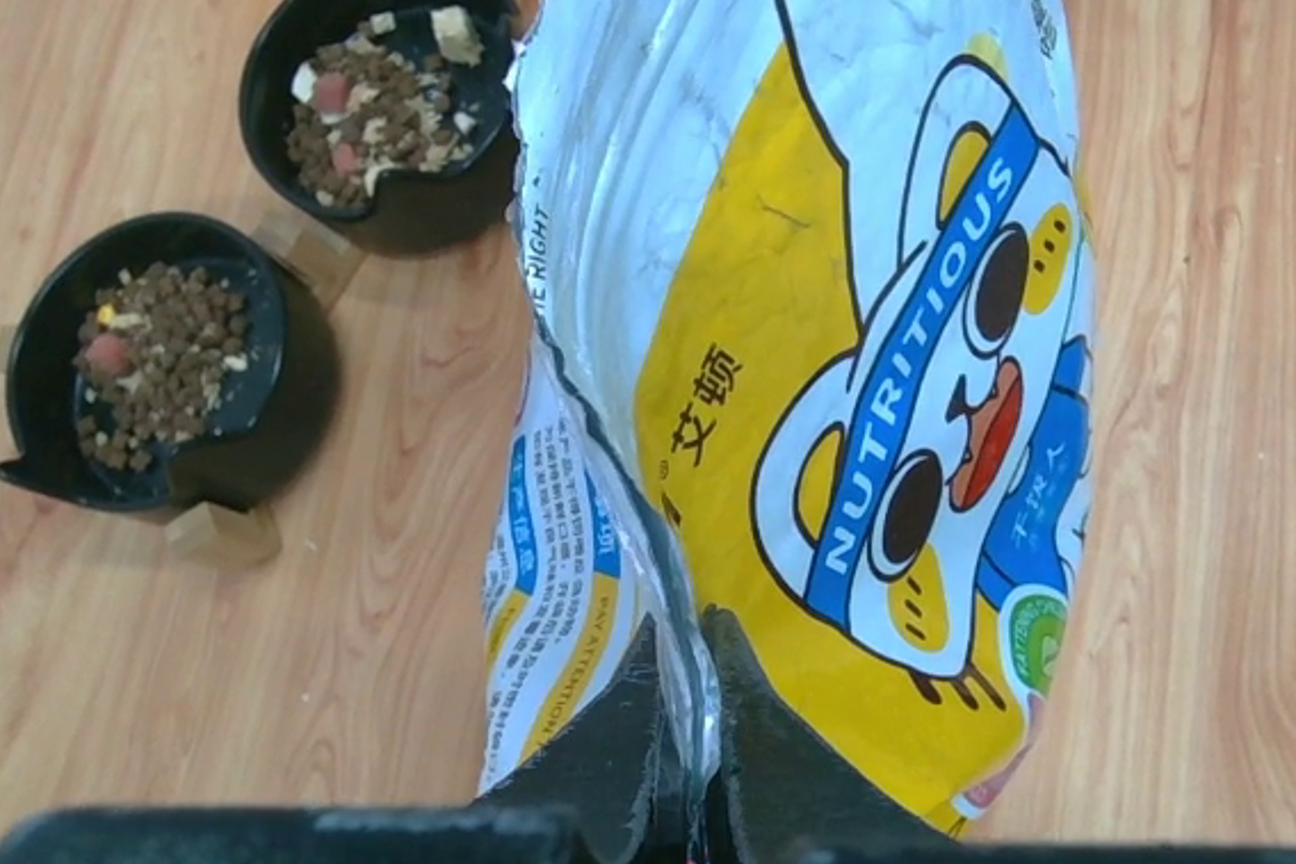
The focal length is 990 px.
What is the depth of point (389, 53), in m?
0.43
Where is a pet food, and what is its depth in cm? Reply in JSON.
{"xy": [163, 333], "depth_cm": 41.2}
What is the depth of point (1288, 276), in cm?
37.0
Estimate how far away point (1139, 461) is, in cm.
36.7
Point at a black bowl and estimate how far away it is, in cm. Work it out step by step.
Location: (231, 468)
Edge pixels: (13, 346), (337, 385)
Apparent size = √((337 - 13)² + (385 - 346)²) = 326 px
True size ≈ 13.4 cm
Distance from the camera = focal length · true size / apparent size = 990 · 13.4 / 326 = 40.7 cm
